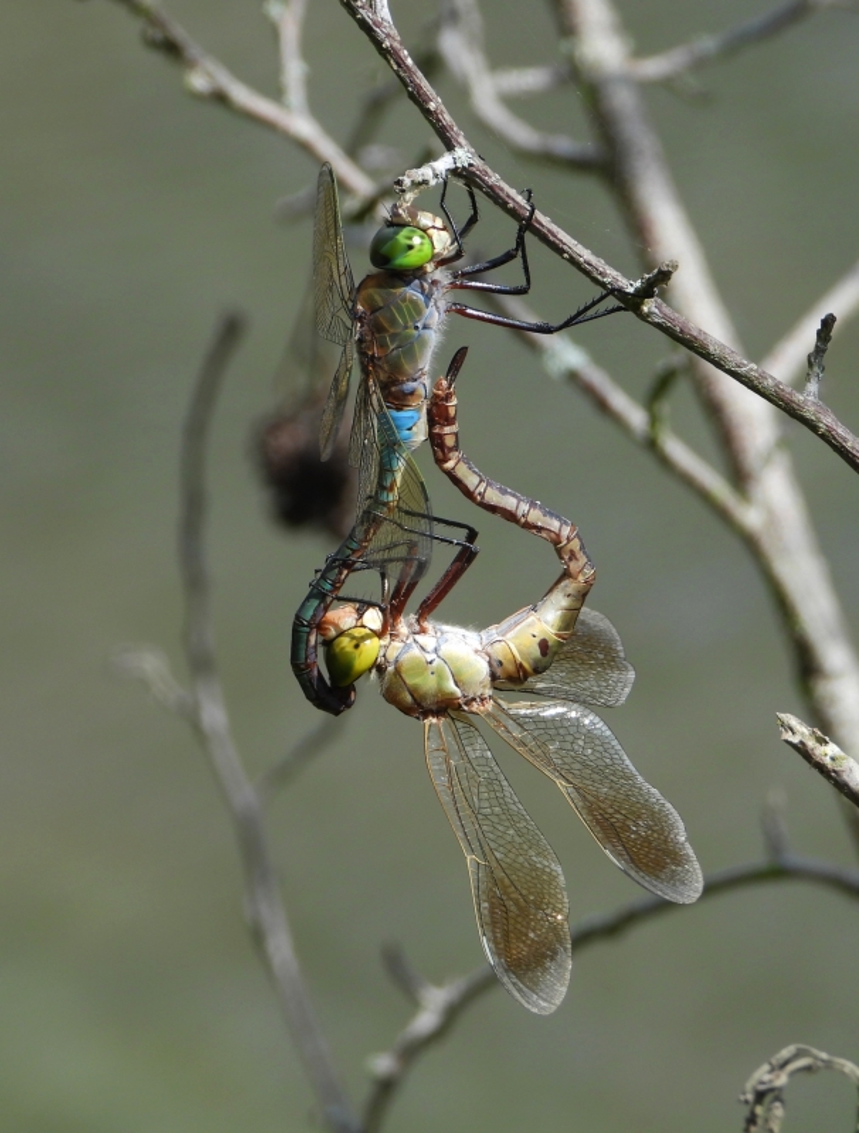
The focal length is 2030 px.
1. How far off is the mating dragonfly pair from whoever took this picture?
29.8 cm.
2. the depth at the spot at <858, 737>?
31.1 cm.
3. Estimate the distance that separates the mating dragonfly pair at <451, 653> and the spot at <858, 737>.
6.5 cm.
